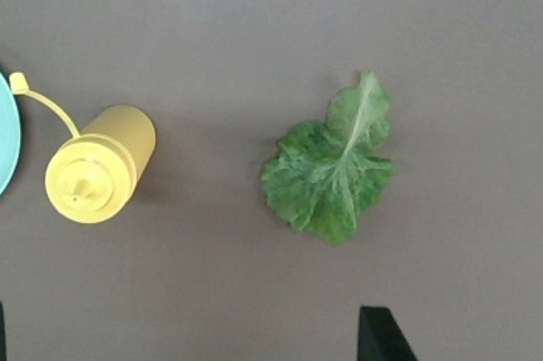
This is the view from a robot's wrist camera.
Prompt: Please say if the yellow plastic squeeze bottle is on the left or right of the tool.
Response: left

Prompt: From fingertips to the leaf, what's the distance?
Response: 43 centimeters

Prompt: Quick check: fingertips to the yellow plastic squeeze bottle, along the approach axis, how far?
Response: 26 centimeters

